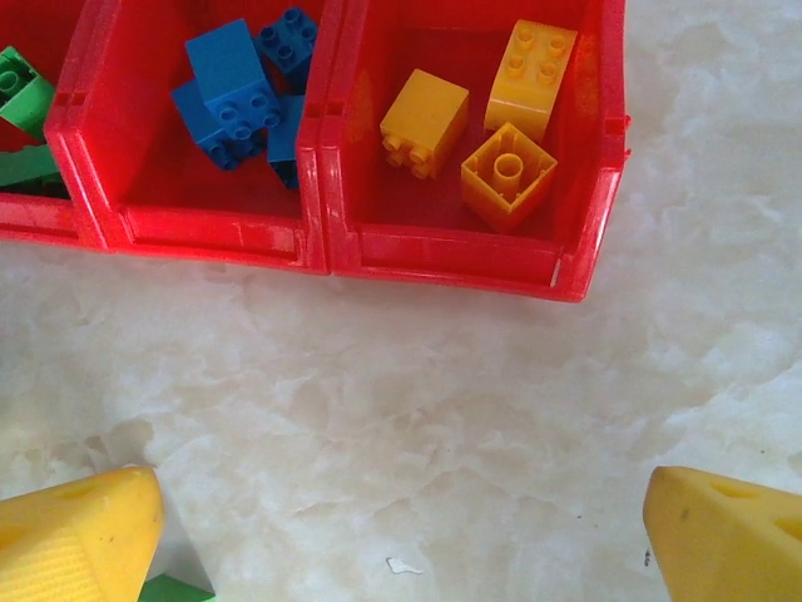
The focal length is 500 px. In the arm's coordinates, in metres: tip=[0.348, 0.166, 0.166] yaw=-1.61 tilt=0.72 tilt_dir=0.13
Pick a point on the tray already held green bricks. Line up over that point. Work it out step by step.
Tray already held green bricks: at (19, 88)
Spot straight below the gripper: (448, 458)
Offset right in the picture ~ -0.234 m
Offset up in the picture ~ 0.202 m
Picture right, in the arm's axes = (cos(yaw), sin(yaw)) = (cos(-1.61), sin(-1.61)) = (-0.039, -0.999)
Picture up, in the arm's axes = (-sin(yaw), cos(yaw)) = (0.999, -0.039)
Move = offset right * picture right + offset up * picture up = -0.234 * (-0.039, -0.999) + 0.202 * (0.999, -0.039) = (0.211, 0.226) m
Goal = tip + move = (0.348, 0.166) + (0.211, 0.226) = (0.559, 0.392) m
Length of the move = sqrt(0.211**2 + 0.226**2) = 0.309 m
Lined up before moving (within 0.02 m)? 0.309 >= 0.02, so no
